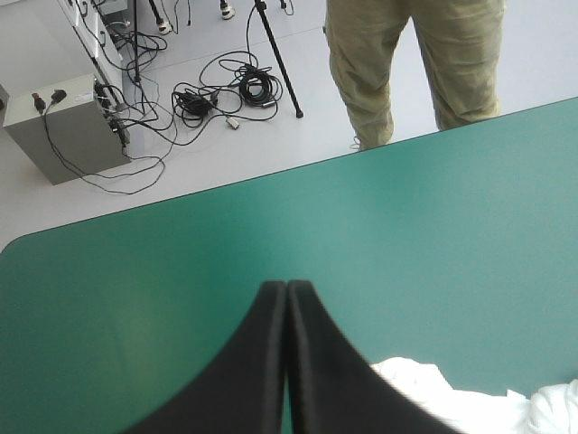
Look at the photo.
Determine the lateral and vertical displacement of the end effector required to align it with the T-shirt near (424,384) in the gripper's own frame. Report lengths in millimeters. 132 millimetres right, 245 millimetres down
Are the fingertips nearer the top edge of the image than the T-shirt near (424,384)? yes
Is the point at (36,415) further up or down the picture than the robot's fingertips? down
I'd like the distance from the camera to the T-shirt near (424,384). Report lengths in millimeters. ~424 millimetres
